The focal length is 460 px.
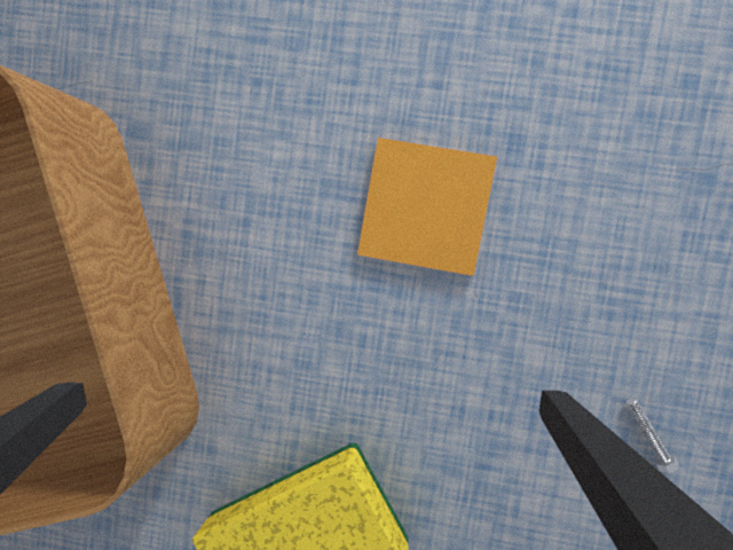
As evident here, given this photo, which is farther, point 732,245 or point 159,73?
point 159,73

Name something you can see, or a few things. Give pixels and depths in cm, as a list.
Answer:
- bolt (653, 439): 25.0 cm
- sponge (309, 511): 25.2 cm
- tile (426, 205): 25.4 cm

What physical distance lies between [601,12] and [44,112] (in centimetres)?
28.6

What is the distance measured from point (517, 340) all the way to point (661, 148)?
12.9cm

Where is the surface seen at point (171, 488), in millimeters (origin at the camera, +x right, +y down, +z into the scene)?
(-123, 134, 289)

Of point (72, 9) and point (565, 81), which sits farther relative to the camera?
point (72, 9)

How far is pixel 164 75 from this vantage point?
0.270 m

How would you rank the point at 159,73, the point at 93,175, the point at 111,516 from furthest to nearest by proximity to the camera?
the point at 111,516
the point at 159,73
the point at 93,175

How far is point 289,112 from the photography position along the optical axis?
0.868ft

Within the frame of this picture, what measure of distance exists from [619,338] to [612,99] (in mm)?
131

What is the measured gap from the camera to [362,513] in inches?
9.79

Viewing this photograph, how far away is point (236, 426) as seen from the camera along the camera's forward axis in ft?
0.923

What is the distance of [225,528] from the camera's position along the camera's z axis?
257 millimetres

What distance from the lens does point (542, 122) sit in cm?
25.1

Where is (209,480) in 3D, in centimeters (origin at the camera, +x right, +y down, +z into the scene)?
(-9.8, 12.8, 28.6)

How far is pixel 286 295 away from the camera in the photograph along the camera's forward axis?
10.72 inches

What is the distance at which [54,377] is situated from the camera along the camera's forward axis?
0.288m

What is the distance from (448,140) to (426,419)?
6.35 inches
